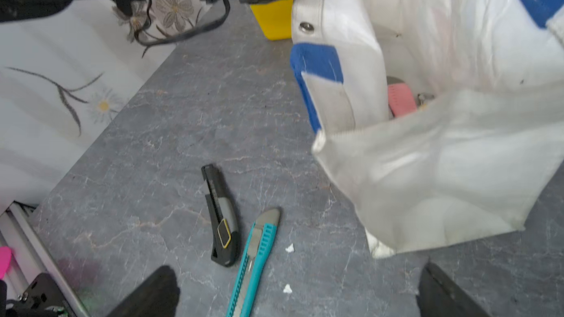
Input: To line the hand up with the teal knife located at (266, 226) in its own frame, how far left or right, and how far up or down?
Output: Left 3.4 cm, down 17.6 cm.
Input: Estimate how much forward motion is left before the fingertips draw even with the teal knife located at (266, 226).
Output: Approximately 20.0 cm.
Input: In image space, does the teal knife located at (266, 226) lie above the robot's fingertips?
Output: Yes.
